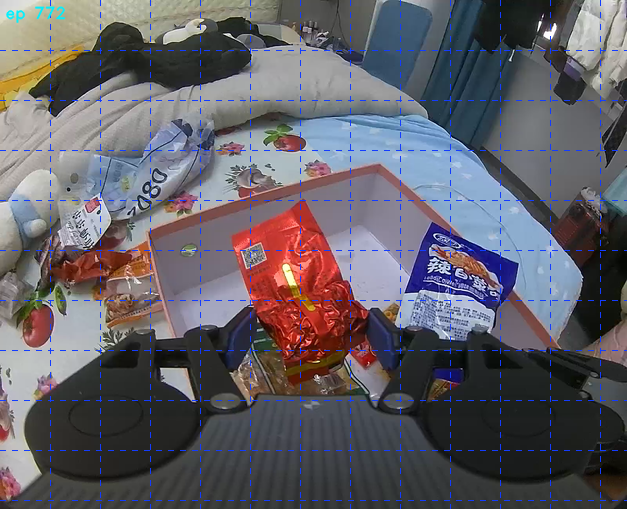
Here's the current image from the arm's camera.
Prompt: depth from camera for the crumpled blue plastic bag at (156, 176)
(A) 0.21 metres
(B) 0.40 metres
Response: B

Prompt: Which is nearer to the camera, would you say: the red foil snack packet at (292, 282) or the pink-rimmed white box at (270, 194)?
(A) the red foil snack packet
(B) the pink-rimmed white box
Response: A

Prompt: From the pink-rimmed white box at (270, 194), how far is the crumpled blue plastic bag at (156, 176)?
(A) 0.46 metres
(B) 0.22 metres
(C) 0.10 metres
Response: B

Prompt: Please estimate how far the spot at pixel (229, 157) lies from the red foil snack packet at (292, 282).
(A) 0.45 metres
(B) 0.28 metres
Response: A

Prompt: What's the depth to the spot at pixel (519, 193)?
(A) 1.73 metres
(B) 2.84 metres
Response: A

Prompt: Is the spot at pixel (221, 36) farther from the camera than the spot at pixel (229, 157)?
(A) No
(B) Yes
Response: B

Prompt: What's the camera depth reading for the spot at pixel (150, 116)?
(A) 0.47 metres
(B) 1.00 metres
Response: A

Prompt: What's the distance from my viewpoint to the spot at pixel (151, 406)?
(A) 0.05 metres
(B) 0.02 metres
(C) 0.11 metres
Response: A

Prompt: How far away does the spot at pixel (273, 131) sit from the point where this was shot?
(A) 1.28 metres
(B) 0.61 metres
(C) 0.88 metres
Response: B

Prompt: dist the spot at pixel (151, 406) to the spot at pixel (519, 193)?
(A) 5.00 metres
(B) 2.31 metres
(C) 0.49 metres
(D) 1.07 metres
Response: B

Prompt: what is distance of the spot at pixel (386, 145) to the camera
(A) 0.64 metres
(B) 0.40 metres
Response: A

